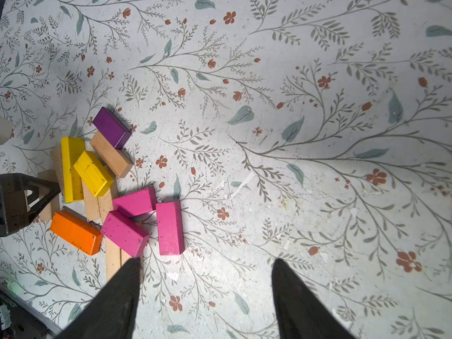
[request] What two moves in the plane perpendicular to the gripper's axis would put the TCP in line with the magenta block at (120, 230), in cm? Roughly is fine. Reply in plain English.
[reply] The sideways and vertical offset from the gripper's axis to the magenta block at (120, 230) is 11 cm left and 11 cm down.
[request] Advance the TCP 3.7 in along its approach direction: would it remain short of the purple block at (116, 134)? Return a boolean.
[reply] True
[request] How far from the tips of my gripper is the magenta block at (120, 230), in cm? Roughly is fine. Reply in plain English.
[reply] The gap from the gripper tips to the magenta block at (120, 230) is around 20 cm.
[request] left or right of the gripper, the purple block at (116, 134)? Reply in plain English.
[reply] With respect to the fingers, the purple block at (116, 134) is located on the left.
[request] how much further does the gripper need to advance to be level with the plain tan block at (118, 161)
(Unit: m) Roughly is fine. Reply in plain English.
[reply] The remaining forward travel before the fingers are even with the plain tan block at (118, 161) is 0.19 m.
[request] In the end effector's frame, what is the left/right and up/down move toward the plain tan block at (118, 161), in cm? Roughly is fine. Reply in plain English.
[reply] The sideways and vertical offset from the gripper's axis to the plain tan block at (118, 161) is 13 cm left and 5 cm down.
